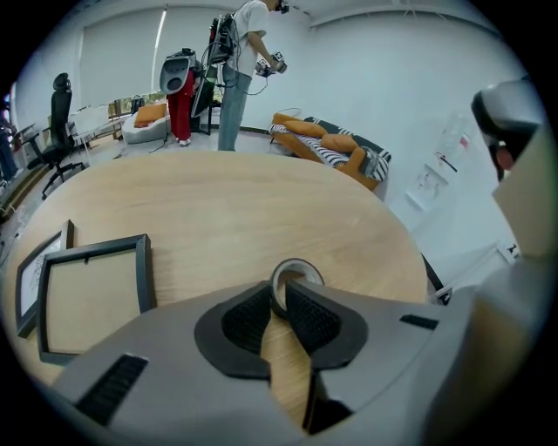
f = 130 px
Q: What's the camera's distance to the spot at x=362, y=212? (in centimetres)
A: 27.9 cm.
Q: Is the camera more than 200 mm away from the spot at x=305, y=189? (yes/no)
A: Yes.
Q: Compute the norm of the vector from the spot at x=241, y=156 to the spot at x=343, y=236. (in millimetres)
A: 296 mm.
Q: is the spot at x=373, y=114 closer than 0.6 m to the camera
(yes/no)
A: No.
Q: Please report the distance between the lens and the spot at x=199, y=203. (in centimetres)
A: 16.9 cm.
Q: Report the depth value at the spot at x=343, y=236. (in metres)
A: 0.199 m.
